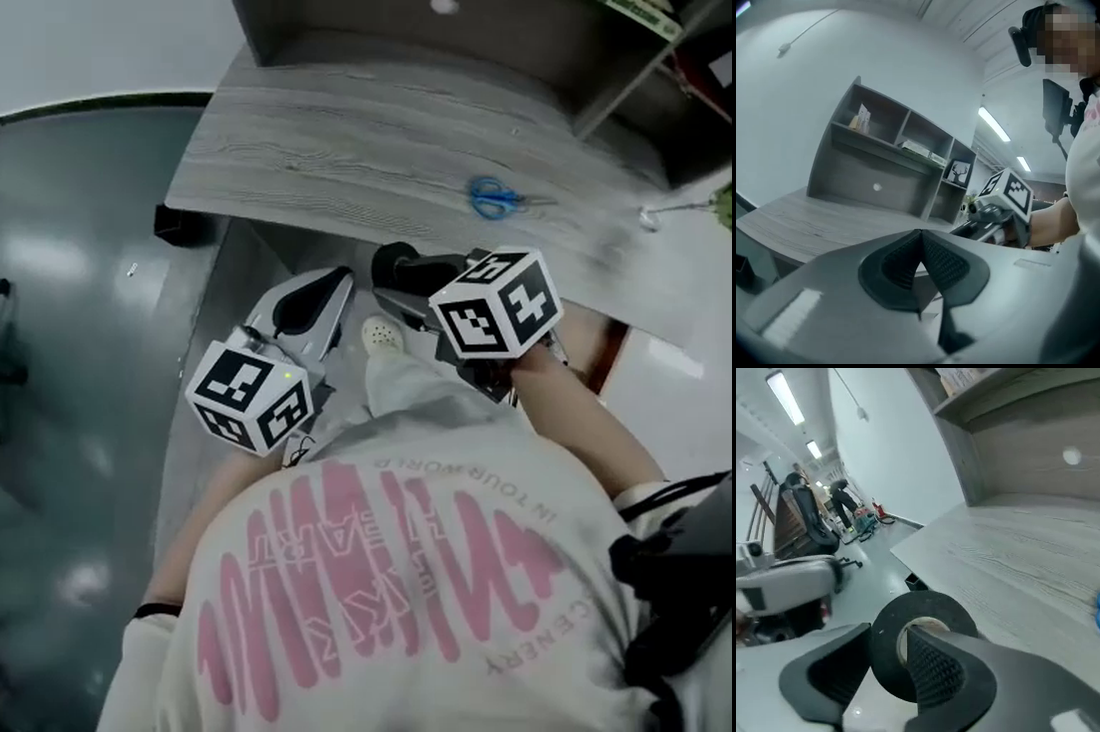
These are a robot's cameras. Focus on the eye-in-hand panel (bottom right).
Tell me how far into the scene the black tape roll at (884, 650) sits, measured from the camera. roughly 10 cm
Measure the black tape roll at (884, 650) to point (944, 526), straight line. roughly 44 cm
what is distance of point (1005, 477) to the camera roughly 48 cm
Camera-wise, point (894, 525) or point (855, 530), which is closer? point (894, 525)
Which of point (890, 516) and point (924, 501) is at the front, depth-wise? point (924, 501)
Tell me how far into the scene point (954, 573) sits, measured from the camera. roughly 30 cm
